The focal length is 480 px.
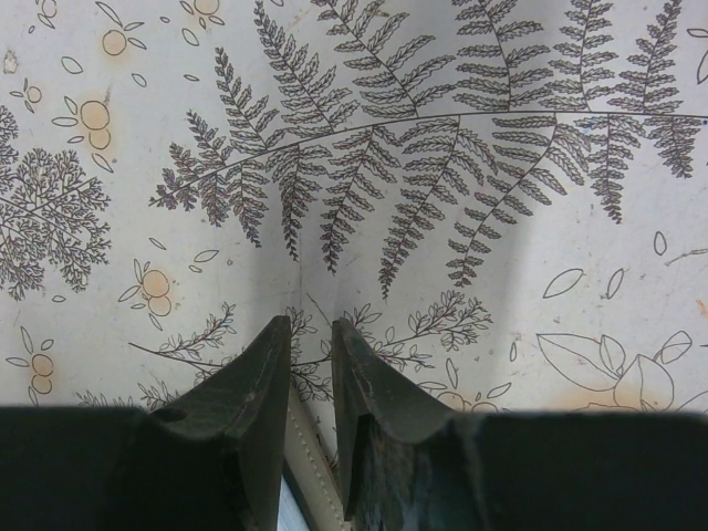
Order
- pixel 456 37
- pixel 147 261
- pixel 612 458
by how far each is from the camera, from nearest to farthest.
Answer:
pixel 612 458 → pixel 456 37 → pixel 147 261

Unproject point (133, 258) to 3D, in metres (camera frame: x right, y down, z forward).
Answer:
(-0.076, -0.002, 0.158)

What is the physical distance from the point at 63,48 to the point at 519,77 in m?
0.14

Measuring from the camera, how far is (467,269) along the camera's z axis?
0.14m

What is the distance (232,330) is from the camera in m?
0.16

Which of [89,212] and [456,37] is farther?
[89,212]

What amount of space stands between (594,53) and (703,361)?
0.291 ft

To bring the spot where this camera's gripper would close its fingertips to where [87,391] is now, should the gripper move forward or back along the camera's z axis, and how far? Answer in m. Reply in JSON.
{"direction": "forward", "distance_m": 0.021}

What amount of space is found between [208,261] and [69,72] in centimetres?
7.8

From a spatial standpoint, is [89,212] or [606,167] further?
[89,212]

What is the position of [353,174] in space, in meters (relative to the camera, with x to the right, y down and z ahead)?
(-0.001, -0.027, 0.144)

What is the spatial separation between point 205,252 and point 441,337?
0.08 metres

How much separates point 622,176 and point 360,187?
0.07m

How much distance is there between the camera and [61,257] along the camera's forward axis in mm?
162

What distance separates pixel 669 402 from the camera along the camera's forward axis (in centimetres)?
14.2

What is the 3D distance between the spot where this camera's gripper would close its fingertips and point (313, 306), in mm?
8

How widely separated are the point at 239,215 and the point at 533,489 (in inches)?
5.22

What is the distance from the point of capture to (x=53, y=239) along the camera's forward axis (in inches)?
6.36

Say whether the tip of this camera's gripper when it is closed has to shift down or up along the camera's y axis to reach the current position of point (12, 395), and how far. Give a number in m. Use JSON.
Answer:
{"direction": "down", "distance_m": 0.031}

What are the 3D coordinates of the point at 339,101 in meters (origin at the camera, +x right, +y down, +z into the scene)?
(-0.005, -0.048, 0.141)

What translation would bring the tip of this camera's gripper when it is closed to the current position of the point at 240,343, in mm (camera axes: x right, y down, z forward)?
(-24, 6, 9)

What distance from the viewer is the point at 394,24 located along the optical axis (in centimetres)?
13.6

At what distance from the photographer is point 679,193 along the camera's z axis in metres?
0.13

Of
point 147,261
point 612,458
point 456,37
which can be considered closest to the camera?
point 612,458

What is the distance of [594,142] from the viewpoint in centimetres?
13.4

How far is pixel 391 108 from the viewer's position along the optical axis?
13.9cm

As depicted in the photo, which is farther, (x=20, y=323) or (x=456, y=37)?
(x=20, y=323)
